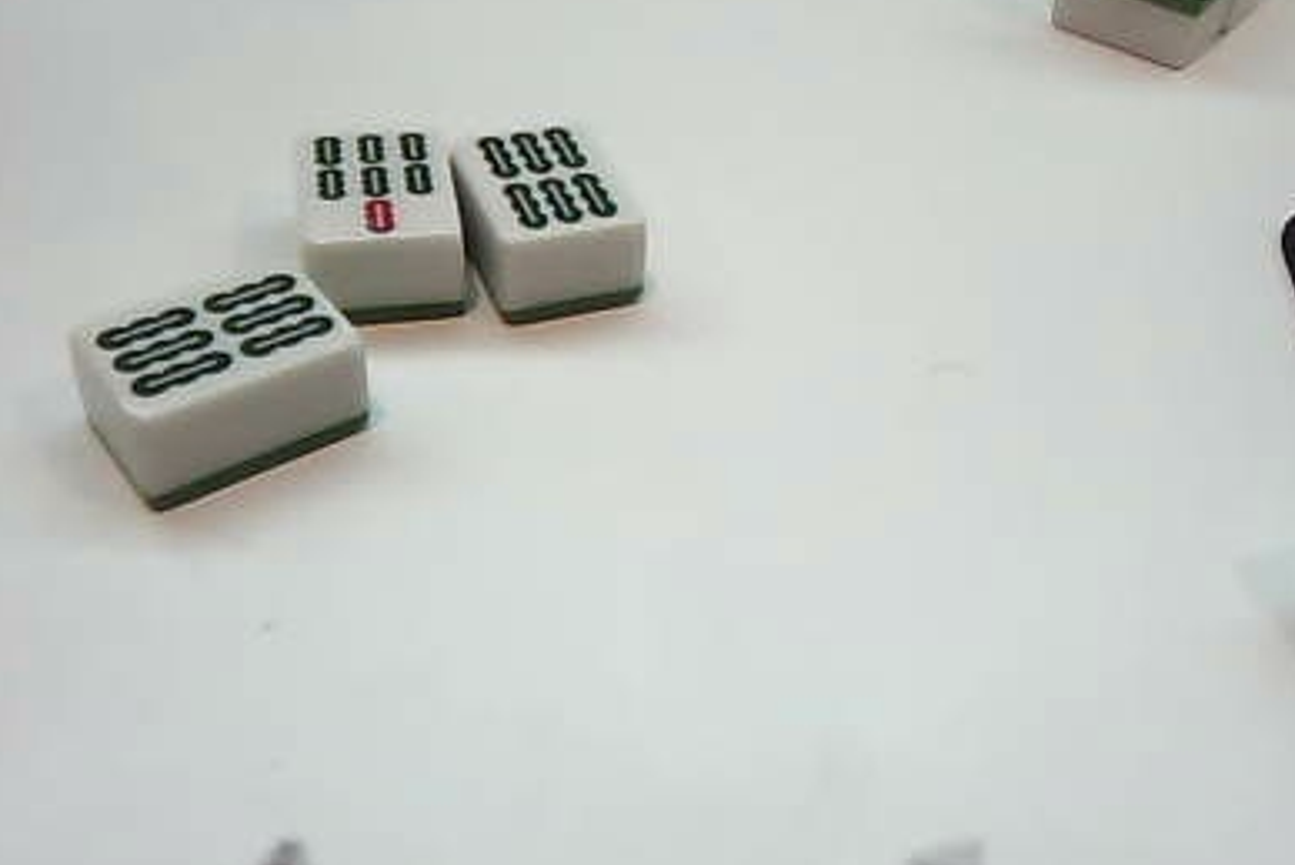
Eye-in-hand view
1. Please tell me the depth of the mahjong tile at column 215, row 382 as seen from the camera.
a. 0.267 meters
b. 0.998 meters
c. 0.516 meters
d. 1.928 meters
a. 0.267 meters
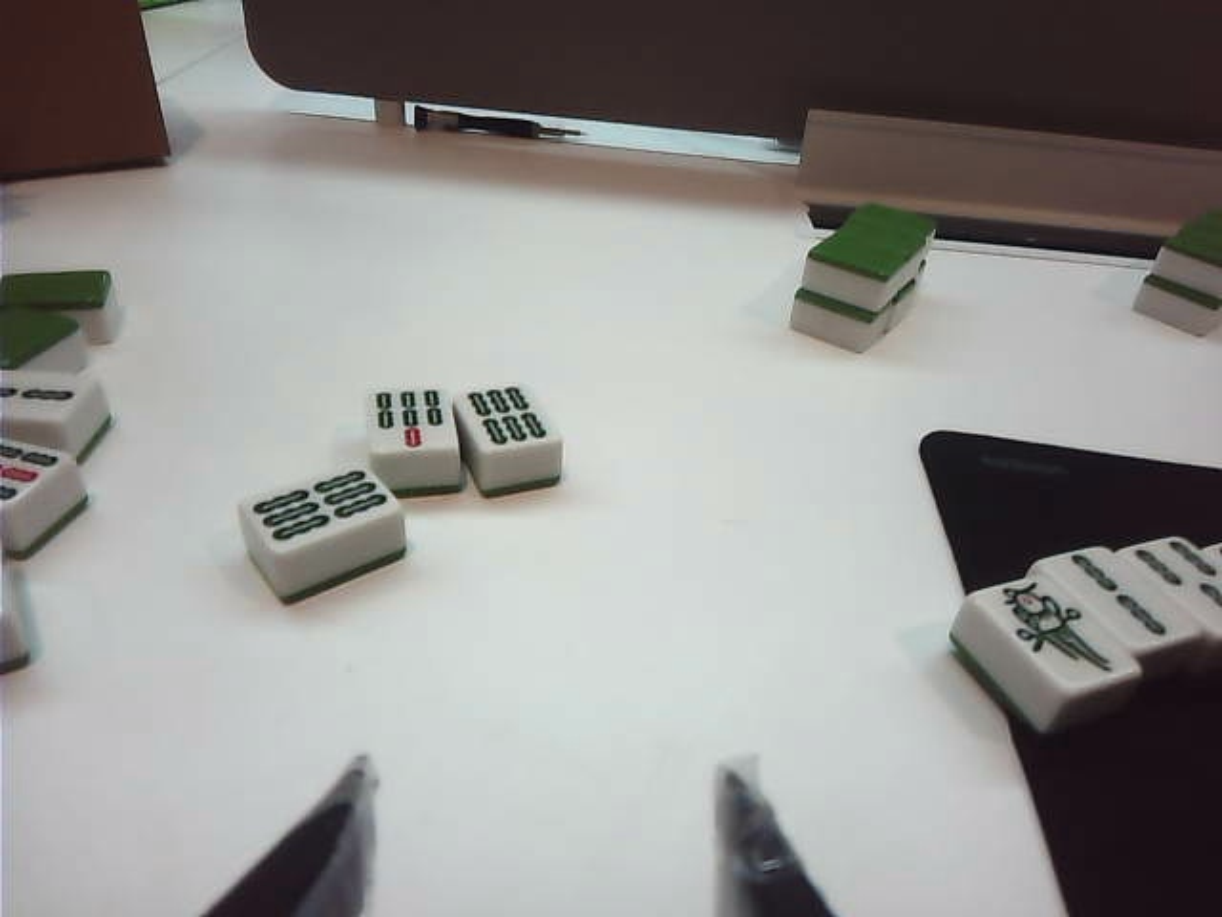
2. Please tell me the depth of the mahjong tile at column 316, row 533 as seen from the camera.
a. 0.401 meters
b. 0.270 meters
b. 0.270 meters
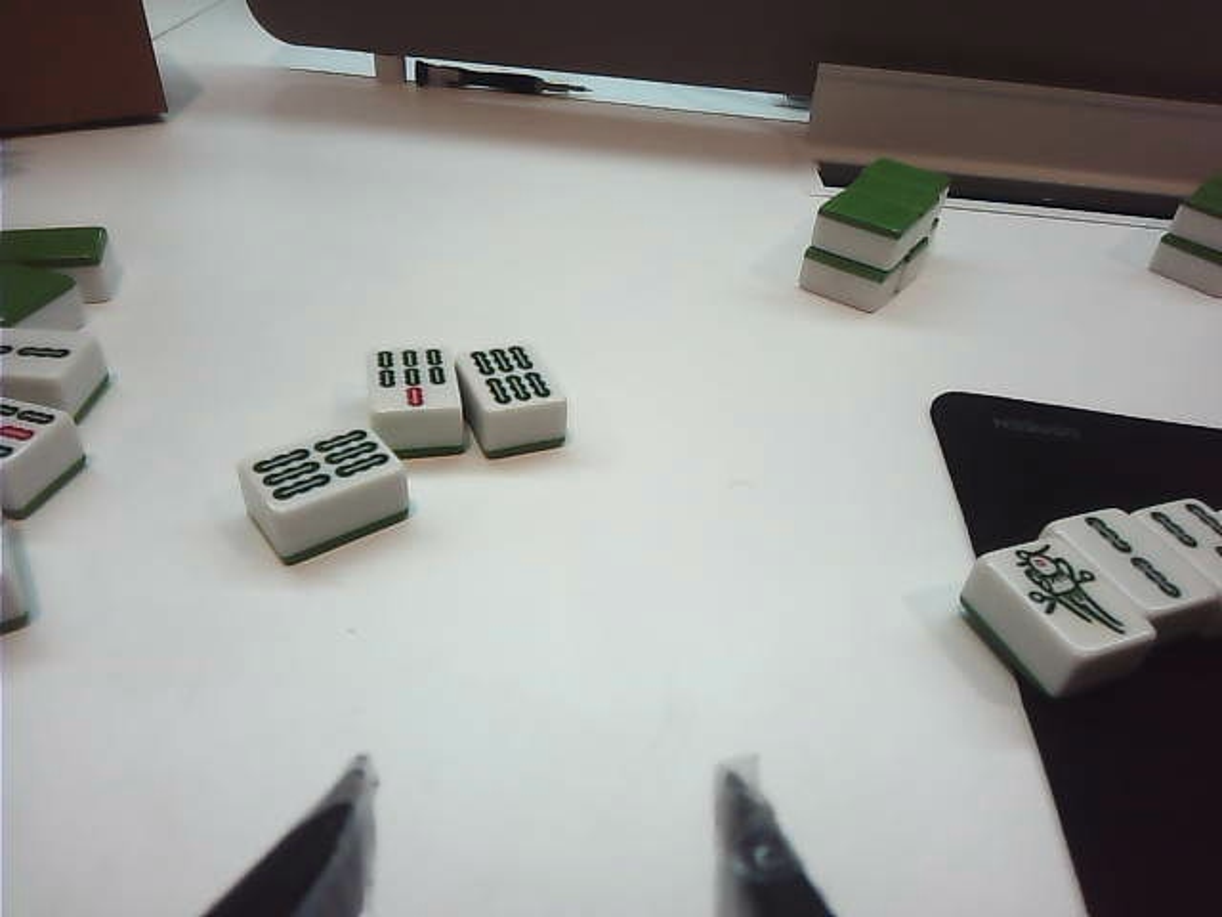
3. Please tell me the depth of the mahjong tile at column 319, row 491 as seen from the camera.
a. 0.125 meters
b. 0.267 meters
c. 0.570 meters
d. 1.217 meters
b. 0.267 meters
